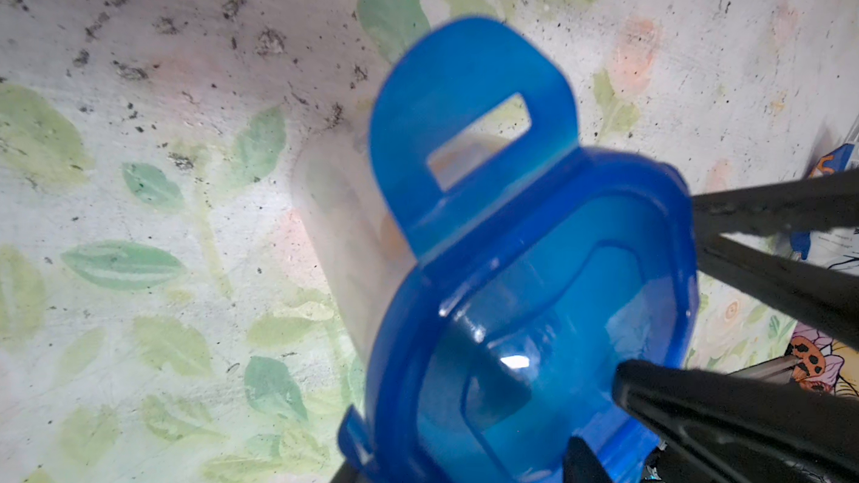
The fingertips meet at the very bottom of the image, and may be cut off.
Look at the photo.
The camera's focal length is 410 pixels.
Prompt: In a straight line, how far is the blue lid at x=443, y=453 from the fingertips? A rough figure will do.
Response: ~0.01m.

